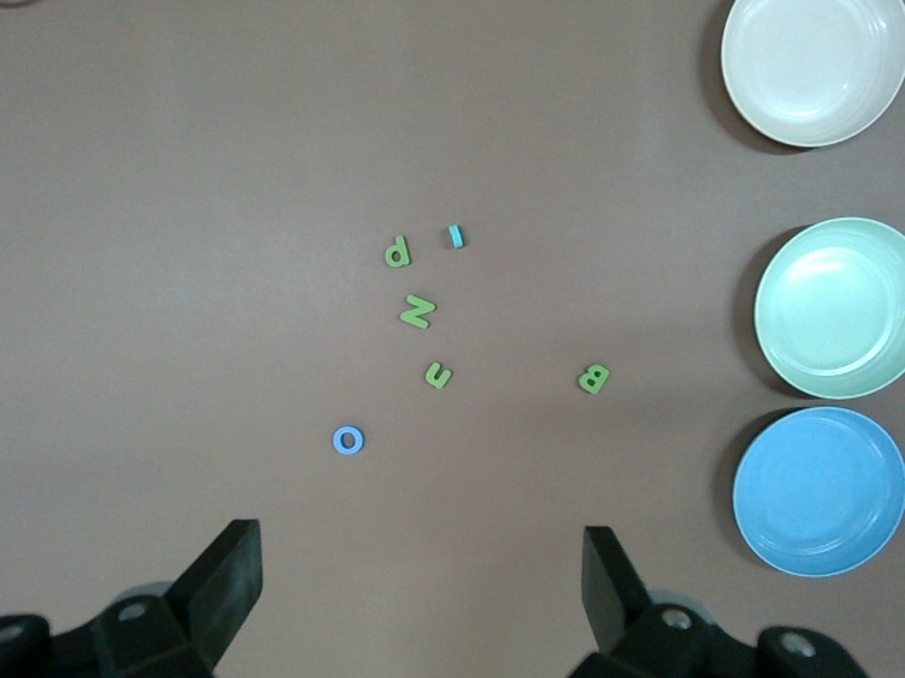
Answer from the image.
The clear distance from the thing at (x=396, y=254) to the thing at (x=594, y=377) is 0.23 m.
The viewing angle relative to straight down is 4°.
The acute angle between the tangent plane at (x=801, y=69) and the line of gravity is 89°.
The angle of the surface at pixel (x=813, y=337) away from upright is 89°.
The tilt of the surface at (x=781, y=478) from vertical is 88°.
